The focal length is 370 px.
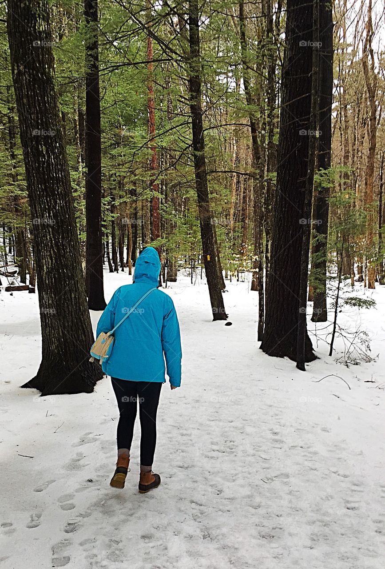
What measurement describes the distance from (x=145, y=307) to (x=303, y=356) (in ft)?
14.2

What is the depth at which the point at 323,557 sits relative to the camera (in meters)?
2.59

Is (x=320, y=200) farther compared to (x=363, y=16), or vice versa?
(x=363, y=16)

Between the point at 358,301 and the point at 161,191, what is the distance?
55.0 feet

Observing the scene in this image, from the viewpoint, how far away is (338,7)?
57.3 ft

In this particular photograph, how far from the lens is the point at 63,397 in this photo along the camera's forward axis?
5531mm

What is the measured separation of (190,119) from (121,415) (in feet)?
40.5

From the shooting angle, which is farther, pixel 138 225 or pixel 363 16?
pixel 138 225

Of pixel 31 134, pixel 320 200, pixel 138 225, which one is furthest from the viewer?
pixel 138 225

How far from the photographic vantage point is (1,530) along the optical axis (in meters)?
2.83

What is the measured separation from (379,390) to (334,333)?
5.33ft

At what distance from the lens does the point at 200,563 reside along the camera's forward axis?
2.51 metres

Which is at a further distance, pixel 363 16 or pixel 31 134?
pixel 363 16

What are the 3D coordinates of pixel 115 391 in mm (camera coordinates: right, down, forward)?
(-676, 939, 3270)

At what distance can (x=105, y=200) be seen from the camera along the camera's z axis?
16266 millimetres

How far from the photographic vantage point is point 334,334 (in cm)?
761

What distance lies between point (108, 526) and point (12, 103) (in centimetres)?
1282

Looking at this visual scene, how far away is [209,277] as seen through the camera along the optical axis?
1205cm

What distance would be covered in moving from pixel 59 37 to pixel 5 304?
34.2 feet

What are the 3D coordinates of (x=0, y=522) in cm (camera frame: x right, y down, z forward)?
(-150, 186, 292)

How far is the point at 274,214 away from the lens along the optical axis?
7520 mm

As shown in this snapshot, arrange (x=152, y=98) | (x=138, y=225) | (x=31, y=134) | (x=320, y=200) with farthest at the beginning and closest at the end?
(x=138, y=225)
(x=152, y=98)
(x=320, y=200)
(x=31, y=134)

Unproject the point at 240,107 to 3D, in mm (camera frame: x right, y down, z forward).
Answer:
(1146, -4230, 8930)
